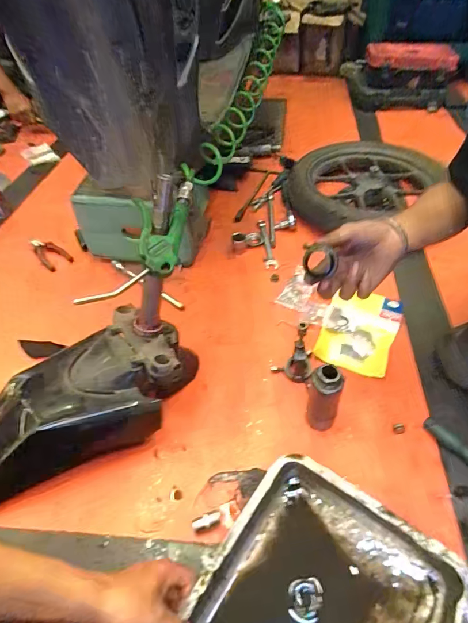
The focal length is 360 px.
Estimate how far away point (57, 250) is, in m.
0.923
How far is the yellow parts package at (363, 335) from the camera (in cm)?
74.1
